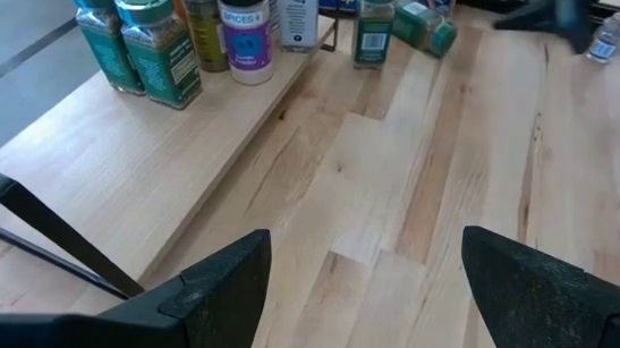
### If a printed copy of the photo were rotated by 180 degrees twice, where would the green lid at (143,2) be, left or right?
left

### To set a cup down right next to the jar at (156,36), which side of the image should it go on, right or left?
left

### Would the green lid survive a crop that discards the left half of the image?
no

